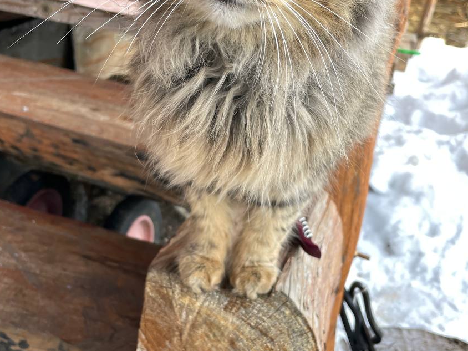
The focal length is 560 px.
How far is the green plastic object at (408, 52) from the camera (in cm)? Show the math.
Opposite edges: (396, 51), (419, 53)
True span ≈ 5.0 cm
Apparent span = √((419 − 396)² + (53 − 51)²) = 23 px
Depth = focal length × true span ÷ apparent span = 560 × 5.0 ÷ 23 = 121.7 cm
